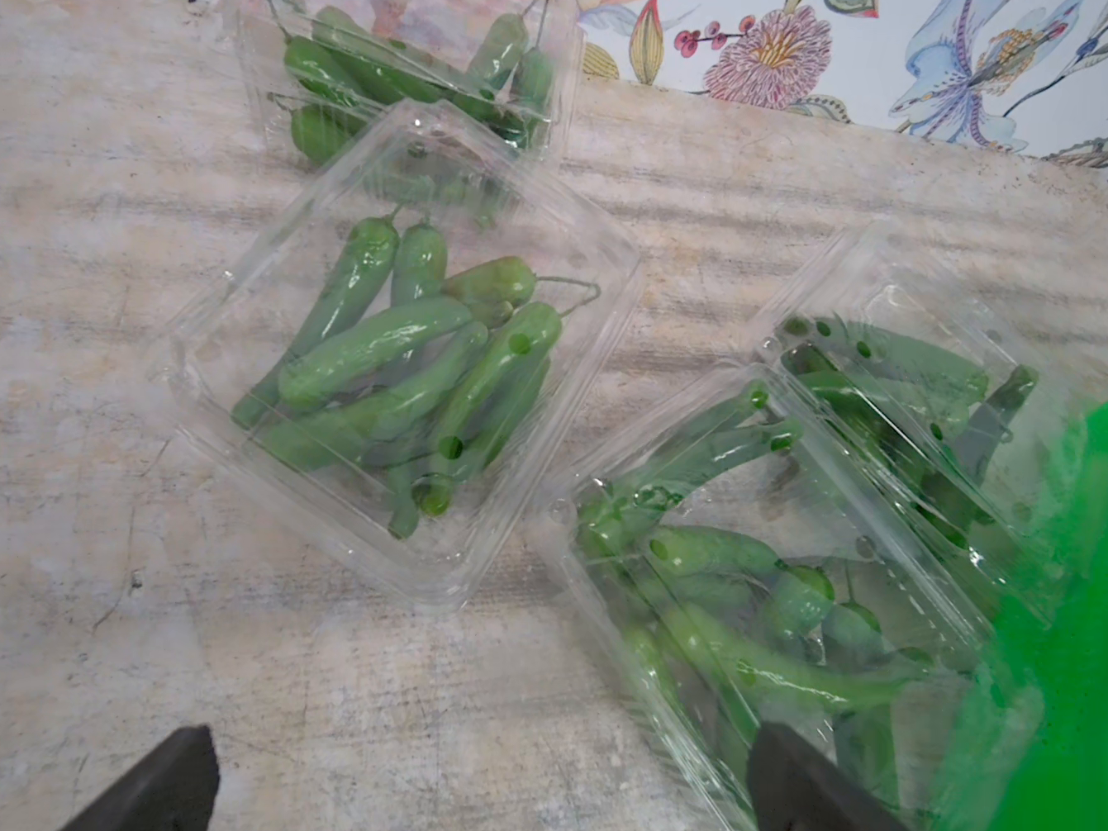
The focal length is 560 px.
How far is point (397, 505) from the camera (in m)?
0.217
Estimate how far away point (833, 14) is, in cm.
38.4
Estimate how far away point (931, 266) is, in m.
0.409
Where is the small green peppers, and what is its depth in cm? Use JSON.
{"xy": [370, 366], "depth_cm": 21.8}
